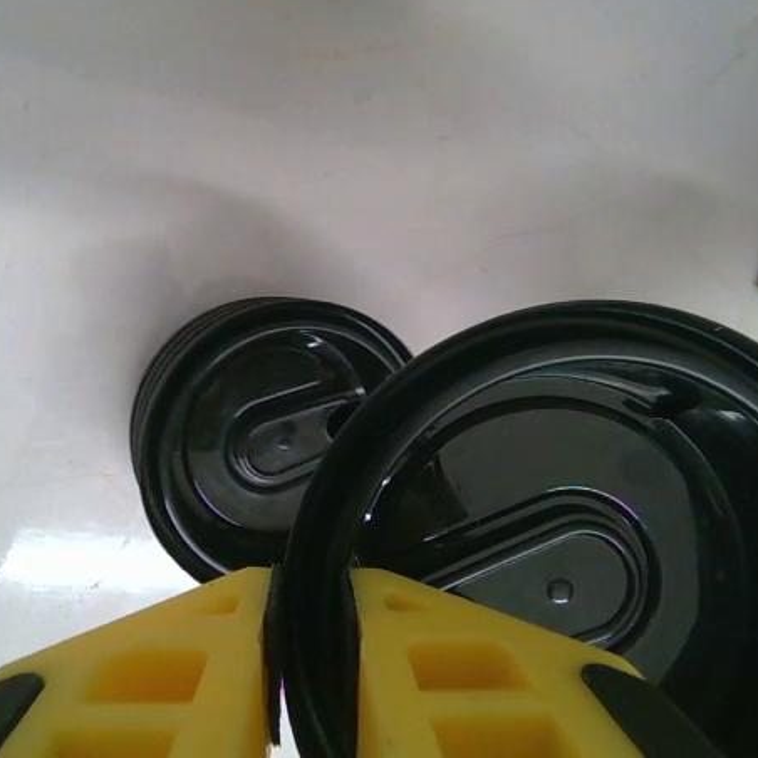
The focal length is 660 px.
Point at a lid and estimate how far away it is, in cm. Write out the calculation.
Location: (245, 396)
Endpoints: (163, 543), (316, 303)
Size in the image = sqrt((316 - 163)^2 + (543 - 303)^2) = 285 px
Physical size: about 7.9 cm
Distance = focal length * physical size / size in the image = 660 * 7.9 / 285 = 18.3 cm
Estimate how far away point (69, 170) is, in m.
0.217
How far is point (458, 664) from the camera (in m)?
0.071
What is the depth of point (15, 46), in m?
0.208
